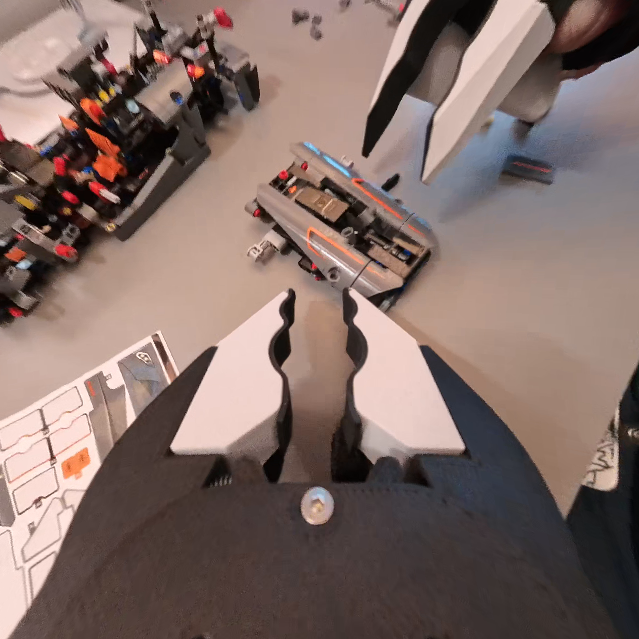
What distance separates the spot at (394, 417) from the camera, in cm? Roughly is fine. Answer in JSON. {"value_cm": 7}
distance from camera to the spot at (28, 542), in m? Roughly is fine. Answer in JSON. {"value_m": 0.14}
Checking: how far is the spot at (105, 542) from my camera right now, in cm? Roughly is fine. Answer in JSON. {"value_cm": 5}
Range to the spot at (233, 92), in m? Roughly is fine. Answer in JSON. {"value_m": 0.25}
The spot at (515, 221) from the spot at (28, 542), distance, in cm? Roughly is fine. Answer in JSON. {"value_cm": 34}
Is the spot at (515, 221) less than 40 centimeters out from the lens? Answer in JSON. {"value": true}
